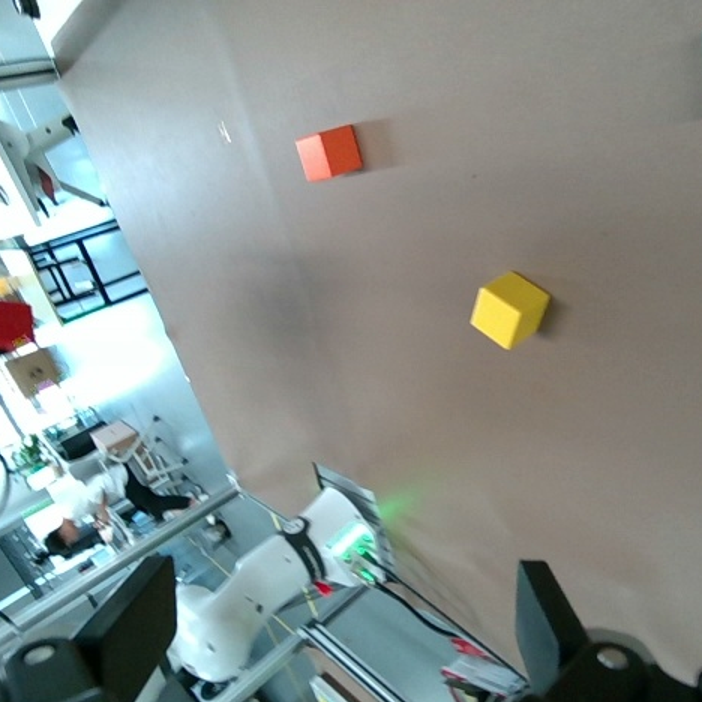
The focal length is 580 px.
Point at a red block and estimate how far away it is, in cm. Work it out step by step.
Location: (329, 153)
Edge pixels: (302, 161), (356, 145)
Apparent span = sqrt((356 - 302)^2 + (161 - 145)^2) = 56 px
Physical span: about 6.5 cm
Depth = focal length * physical span / apparent span = 580 * 6.5 / 56 = 67.3 cm
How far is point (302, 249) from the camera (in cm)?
87.8
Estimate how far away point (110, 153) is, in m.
1.313
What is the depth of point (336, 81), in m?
0.661
